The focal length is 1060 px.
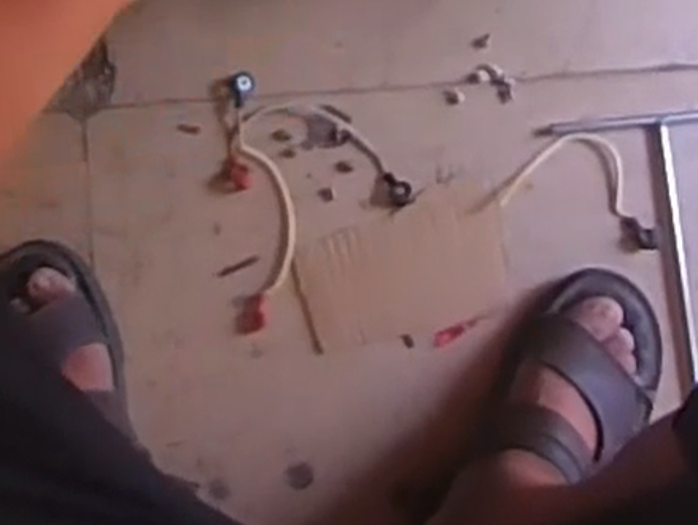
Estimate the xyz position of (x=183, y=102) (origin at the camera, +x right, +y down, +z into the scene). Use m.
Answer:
(-0.134, -0.129, 0.844)

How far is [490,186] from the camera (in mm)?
855

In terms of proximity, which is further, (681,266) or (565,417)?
(681,266)

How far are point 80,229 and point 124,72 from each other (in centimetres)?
13.2

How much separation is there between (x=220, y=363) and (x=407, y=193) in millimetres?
201

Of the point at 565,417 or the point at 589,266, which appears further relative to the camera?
the point at 589,266

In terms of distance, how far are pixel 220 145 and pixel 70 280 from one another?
161mm

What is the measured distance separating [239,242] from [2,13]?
1.602 feet

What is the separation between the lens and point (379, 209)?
2.777 feet

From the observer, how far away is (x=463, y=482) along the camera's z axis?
2.500 ft

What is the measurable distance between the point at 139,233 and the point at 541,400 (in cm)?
33.3

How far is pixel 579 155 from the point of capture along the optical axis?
870 mm

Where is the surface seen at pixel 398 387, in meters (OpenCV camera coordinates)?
(0.038, 0.097, 0.836)

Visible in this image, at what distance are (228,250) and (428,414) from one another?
20.4cm

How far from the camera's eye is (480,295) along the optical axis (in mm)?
853

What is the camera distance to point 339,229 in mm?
843

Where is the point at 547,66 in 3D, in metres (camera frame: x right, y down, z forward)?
(0.160, -0.159, 0.866)

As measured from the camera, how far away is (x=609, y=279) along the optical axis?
0.85 metres

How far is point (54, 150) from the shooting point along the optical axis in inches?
32.37

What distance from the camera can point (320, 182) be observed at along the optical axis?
845 millimetres
